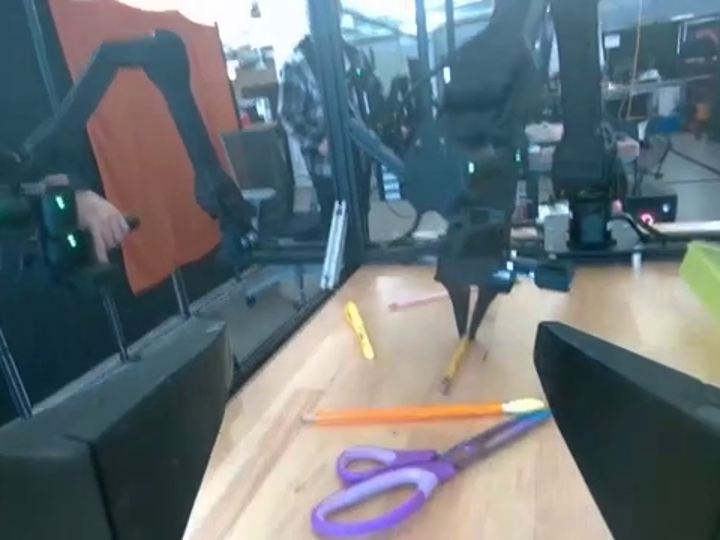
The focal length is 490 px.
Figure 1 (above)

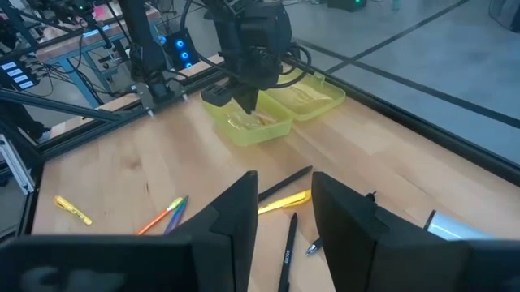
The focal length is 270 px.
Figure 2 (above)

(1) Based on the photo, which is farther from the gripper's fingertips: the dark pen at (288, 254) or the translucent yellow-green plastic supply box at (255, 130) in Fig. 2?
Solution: The translucent yellow-green plastic supply box.
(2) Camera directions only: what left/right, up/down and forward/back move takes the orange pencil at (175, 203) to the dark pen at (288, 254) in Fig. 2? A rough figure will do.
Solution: 192 millimetres right; 48 millimetres down; 110 millimetres back.
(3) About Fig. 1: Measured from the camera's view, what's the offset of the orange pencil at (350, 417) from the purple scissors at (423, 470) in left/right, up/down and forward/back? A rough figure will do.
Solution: 49 millimetres left; 11 millimetres up; 83 millimetres forward.
